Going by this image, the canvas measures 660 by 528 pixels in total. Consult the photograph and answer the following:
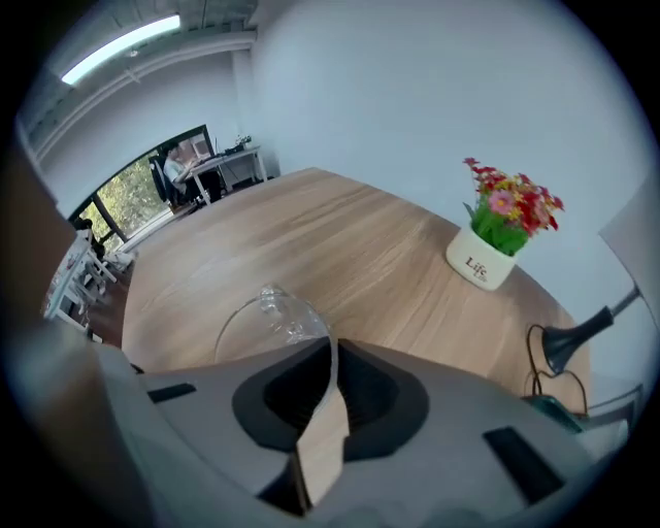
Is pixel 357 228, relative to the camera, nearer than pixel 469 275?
No

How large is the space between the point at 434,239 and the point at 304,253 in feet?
0.922

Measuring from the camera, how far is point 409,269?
25.4 cm

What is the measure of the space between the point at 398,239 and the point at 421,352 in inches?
8.48

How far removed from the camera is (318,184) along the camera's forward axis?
51.0cm

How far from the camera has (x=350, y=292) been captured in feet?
0.763

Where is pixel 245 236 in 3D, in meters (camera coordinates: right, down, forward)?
(-0.200, -0.062, 0.332)

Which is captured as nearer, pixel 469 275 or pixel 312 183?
pixel 469 275

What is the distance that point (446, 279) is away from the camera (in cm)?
23.6

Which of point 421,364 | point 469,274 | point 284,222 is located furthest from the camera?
point 284,222

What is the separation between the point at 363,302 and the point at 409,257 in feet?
0.436

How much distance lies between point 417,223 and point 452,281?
17.0 cm

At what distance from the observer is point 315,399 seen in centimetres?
8.4

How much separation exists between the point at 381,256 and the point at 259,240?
0.840ft

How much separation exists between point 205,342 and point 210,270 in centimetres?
14.9

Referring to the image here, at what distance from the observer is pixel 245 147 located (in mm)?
1602

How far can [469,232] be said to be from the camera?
0.207m

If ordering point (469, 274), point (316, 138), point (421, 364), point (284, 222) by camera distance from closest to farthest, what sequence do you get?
1. point (421, 364)
2. point (469, 274)
3. point (284, 222)
4. point (316, 138)

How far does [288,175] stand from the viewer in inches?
23.39

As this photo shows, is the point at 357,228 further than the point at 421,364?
Yes

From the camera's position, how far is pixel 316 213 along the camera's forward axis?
1.243 ft

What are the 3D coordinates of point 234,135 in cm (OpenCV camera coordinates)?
(-174.1, -229.6, 203.9)

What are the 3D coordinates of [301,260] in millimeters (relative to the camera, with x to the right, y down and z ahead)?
(-55, -5, 278)
